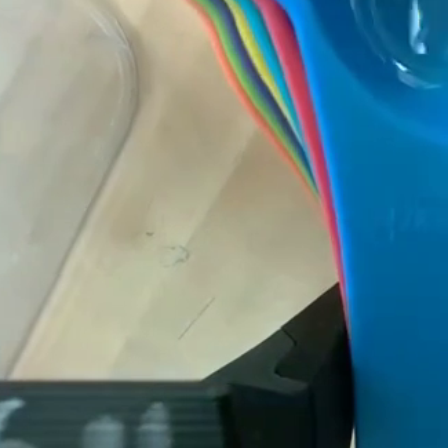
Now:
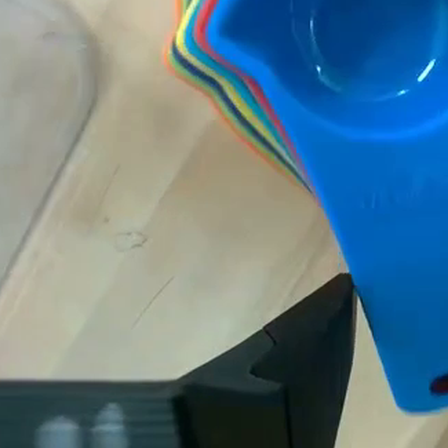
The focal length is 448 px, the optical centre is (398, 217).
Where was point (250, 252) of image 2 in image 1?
[299, 272]
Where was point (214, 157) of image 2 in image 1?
[262, 168]
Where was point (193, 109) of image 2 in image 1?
[240, 116]
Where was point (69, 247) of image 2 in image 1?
[112, 263]
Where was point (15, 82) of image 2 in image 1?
[58, 88]
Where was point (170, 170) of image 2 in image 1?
[215, 182]
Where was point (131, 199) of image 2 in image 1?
[175, 213]
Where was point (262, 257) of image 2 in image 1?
[312, 277]
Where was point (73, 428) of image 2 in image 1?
on the gripper
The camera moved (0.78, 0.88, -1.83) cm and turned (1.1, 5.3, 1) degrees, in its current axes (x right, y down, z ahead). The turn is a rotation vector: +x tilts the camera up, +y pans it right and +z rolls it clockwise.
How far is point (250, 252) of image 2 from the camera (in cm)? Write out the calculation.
Same point in image 1: (299, 272)
Lens distortion: small
With the camera's turn undone = (299, 272) rotated by (-1.1, -5.3, -1) degrees = (255, 284)
Parallax in y = 284 - 252 = 32 px
Pixels from centre = 284 - 217 = 67 px
Depth = (focal length * move down - pixels from centre * move ahead) / parallax = (448 * 0.88 - 67 * (-1.83)) / 32 = (394.24 - (-122.61)) / 32 = 516.85 / 32 = 16.2 cm
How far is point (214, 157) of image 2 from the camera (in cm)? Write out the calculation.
Same point in image 1: (262, 168)
Lens distortion: small
With the camera's turn undone = (262, 168) rotated by (-1.1, -5.3, -1) degrees = (215, 178)
Parallax in y = 178 - 157 = 21 px
Pixels from centre = 178 - 217 = -39 px
Depth = (focal length * move down - pixels from centre * move ahead) / parallax = (448 * 0.88 - (-39) * (-1.83)) / 21 = (394.24 - 71.37) / 21 = 322.87 / 21 = 15.4 cm
